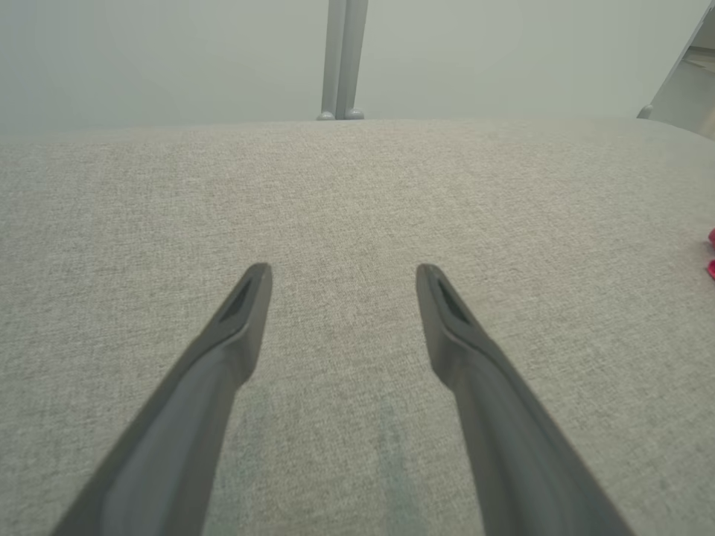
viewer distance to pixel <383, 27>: 59.8cm.
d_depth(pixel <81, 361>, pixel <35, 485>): 2.7cm.
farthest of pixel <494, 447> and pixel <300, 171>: Pixel <300, 171>.
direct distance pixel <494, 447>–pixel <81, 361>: 13.9cm.
